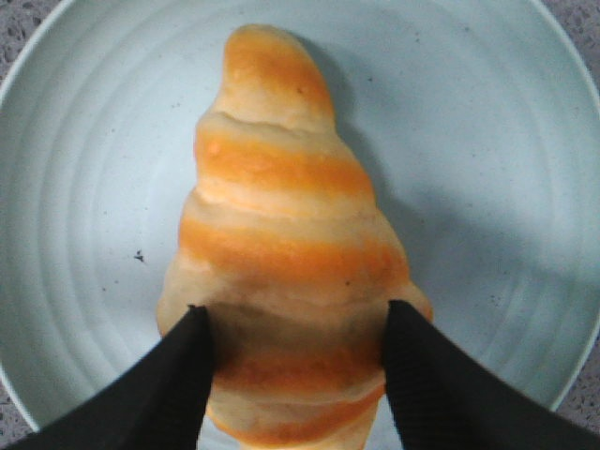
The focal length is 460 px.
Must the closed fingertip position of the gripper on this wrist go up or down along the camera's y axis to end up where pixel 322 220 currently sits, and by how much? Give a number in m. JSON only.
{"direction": "up", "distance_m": 0.030}

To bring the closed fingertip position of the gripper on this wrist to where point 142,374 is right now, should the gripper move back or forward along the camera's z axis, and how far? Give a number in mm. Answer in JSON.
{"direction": "back", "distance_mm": 35}

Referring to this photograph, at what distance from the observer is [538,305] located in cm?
17.2

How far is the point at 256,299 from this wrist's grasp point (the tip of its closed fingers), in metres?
0.02

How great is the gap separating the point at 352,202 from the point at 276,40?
0.05m

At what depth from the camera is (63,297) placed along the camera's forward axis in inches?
5.89

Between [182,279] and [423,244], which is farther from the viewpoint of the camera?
[423,244]

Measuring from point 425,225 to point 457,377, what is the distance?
0.305 feet

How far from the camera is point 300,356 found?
0.385ft

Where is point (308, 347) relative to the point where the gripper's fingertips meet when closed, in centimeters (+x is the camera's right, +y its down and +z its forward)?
(0.1, 0.2, 0.1)

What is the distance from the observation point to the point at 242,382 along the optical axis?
118mm

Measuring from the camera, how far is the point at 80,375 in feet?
0.49

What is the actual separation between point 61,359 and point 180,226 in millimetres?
62

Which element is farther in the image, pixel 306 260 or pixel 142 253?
pixel 142 253

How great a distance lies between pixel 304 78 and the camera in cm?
13.5

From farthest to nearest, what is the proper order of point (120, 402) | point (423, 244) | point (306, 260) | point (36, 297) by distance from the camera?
point (423, 244) > point (36, 297) > point (306, 260) > point (120, 402)

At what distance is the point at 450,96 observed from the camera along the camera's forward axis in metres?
0.16

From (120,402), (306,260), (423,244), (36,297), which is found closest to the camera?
(120,402)

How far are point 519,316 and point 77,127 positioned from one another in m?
0.17

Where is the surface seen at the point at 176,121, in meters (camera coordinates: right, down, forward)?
(-0.042, -0.031, 0.151)

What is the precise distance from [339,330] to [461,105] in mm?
93

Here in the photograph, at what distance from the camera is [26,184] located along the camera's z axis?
0.454 ft

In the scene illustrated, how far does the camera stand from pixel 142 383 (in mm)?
79

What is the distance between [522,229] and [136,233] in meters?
0.14

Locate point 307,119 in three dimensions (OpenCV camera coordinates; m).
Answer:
(0.001, -0.028, 0.133)

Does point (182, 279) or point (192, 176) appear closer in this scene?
point (182, 279)

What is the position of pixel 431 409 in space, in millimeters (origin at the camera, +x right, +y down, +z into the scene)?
(23, 34, 82)
